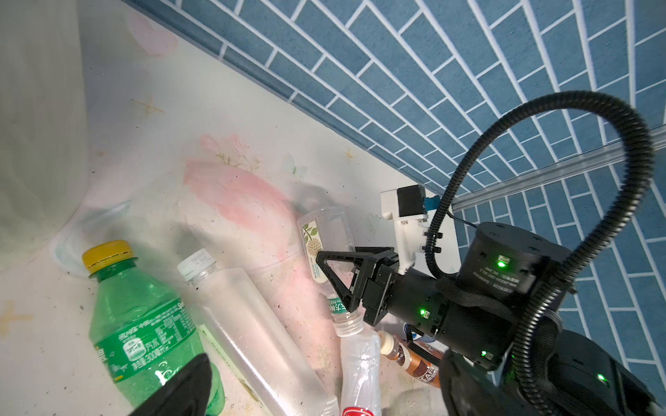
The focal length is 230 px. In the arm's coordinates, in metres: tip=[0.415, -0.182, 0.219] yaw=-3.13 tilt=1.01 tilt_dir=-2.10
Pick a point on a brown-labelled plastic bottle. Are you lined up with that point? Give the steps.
Brown-labelled plastic bottle: at (419, 369)
Where the gripper would land if lowered vertically: (204, 339)
Error right in the image ≈ 0.339 m
Error up in the image ≈ -0.060 m
Image right, in the arm's axes = (cos(yaw), sin(yaw)) = (cos(-3.13), sin(-3.13)) = (-1.000, -0.012)
Image up, in the arm's axes = (-sin(yaw), cos(yaw)) = (0.012, -1.000)
Move = error right × image right + error up × image up = 0.339 × (-1.000, -0.012) + (-0.060) × (0.012, -1.000) = (-0.340, 0.056) m
Target = tip + move = (0.415, -0.182) + (-0.340, 0.056) = (0.075, -0.126) m
Distance to move = √((-0.340)² + 0.056²) = 0.345 m
Lined up (within 0.02 m)? 0.345 ≥ 0.02, so no
